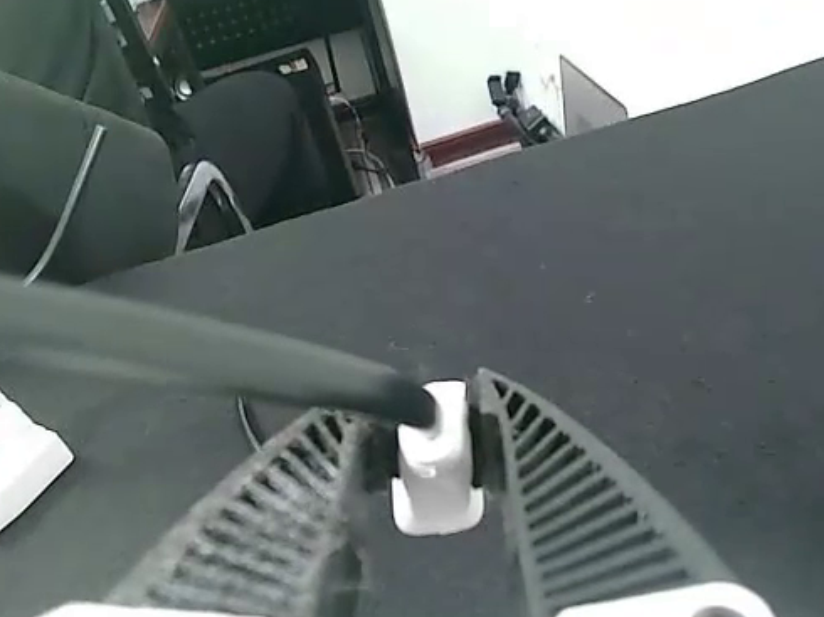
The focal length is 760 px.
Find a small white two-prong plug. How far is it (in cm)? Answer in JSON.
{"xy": [436, 493], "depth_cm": 12.0}
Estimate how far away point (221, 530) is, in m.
0.09
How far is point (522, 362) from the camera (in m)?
0.34
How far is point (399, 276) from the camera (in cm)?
40.2
